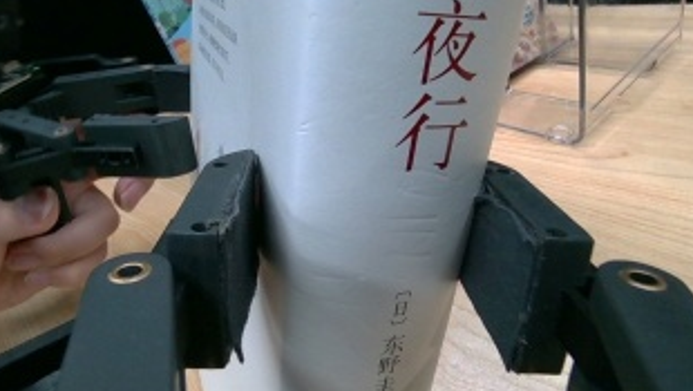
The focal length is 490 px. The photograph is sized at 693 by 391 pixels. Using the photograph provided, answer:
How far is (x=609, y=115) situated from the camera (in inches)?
12.52

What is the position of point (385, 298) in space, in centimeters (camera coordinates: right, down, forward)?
(0.7, 1.8, 8.6)

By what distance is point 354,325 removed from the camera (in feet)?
0.285

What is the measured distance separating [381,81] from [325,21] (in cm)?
1.1

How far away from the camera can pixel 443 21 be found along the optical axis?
0.218 feet

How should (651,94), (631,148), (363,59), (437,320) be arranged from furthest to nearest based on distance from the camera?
1. (651,94)
2. (631,148)
3. (437,320)
4. (363,59)

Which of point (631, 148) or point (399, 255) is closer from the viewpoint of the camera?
point (399, 255)

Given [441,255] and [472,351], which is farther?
[472,351]

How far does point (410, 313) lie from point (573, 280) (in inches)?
1.10

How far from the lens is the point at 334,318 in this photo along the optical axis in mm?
86

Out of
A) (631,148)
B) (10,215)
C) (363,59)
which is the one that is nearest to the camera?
(363,59)

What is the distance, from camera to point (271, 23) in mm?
78

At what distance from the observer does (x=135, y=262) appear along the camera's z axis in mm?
67

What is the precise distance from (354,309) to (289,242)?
16 mm

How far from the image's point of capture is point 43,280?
0.765 ft

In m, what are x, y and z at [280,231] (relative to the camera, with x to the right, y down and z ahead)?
(-0.012, 0.006, 0.086)

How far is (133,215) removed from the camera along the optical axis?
0.372 metres

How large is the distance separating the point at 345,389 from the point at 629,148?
26.2 centimetres

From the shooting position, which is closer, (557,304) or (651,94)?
(557,304)

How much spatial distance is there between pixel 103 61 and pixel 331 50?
0.746 ft

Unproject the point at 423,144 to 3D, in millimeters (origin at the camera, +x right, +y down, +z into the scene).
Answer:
(12, -8, 75)

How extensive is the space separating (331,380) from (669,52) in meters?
0.376

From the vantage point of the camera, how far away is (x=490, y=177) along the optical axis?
9.3cm
